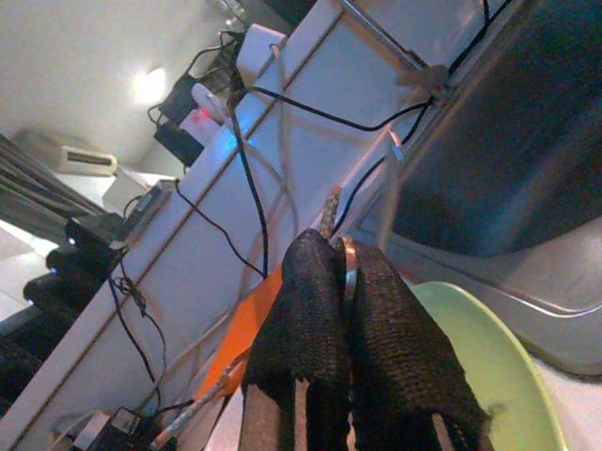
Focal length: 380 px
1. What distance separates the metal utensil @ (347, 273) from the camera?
3.0 inches.
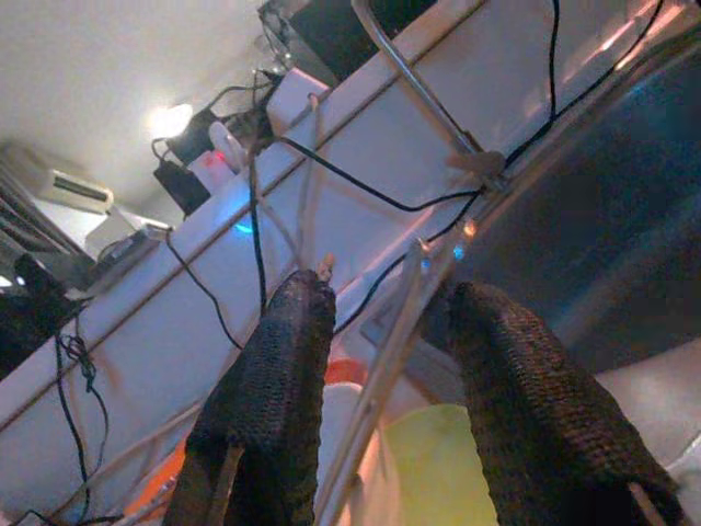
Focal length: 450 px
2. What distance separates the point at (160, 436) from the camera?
20.6 inches.
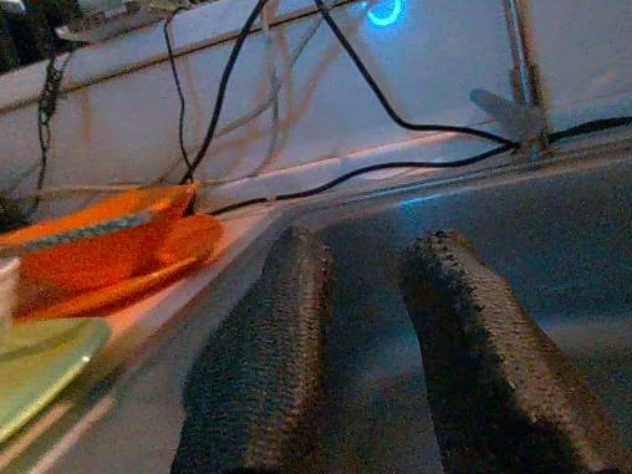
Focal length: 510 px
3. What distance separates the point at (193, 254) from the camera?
16.7 inches.
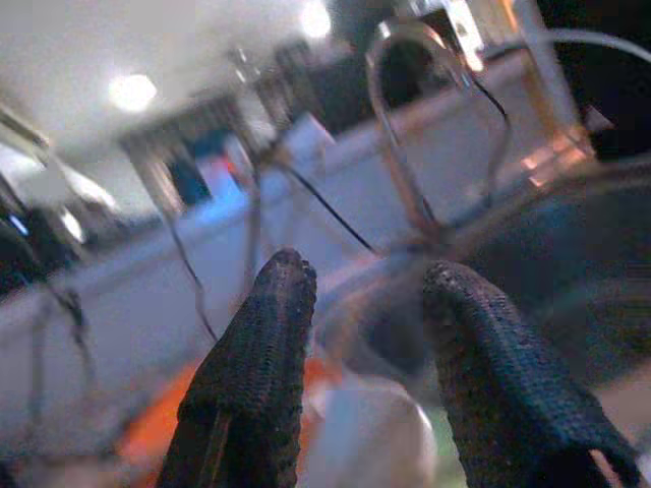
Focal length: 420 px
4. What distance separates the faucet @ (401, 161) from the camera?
24.7 inches.
